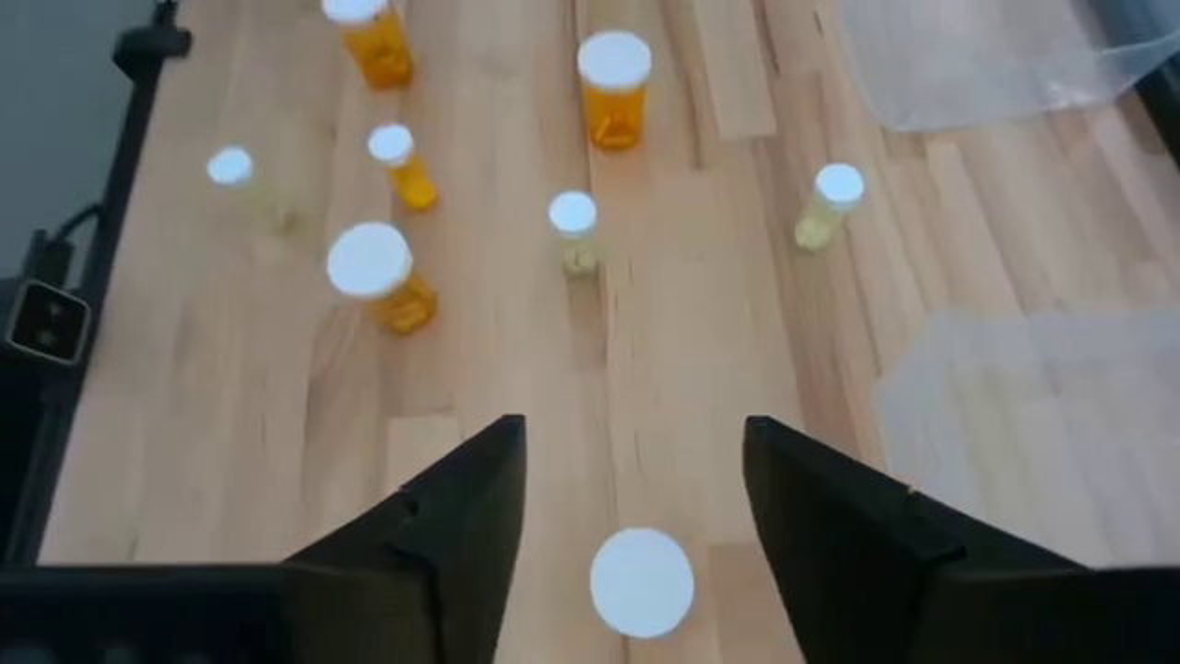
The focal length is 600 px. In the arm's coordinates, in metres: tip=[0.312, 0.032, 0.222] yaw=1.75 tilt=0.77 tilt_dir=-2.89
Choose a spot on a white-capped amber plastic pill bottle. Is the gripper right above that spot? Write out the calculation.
White-capped amber plastic pill bottle: at (642, 580)
Going straight down, the gripper lands at: (636, 531)
Error right in the picture ≈ 0.002 m
Error up in the picture ≈ -0.021 m
Picture right, in the arm's axes = (cos(yaw), sin(yaw)) = (cos(1.75), sin(1.75)) = (-0.178, 0.984)
Picture up, in the arm's axes = (-sin(yaw), cos(yaw)) = (-0.984, -0.178)
Move = error right × picture right + error up × picture up = 0.002 × (-0.178, 0.984) + (-0.021) × (-0.984, -0.178) = (0.020, 0.006) m
Target = tip + move = (0.312, 0.032) + (0.020, 0.006) = (0.332, 0.038) m
Distance to move = √(0.020² + 0.006²) = 0.021 m
Lined up (within 0.02 m)? 0.021 ≥ 0.02, so no
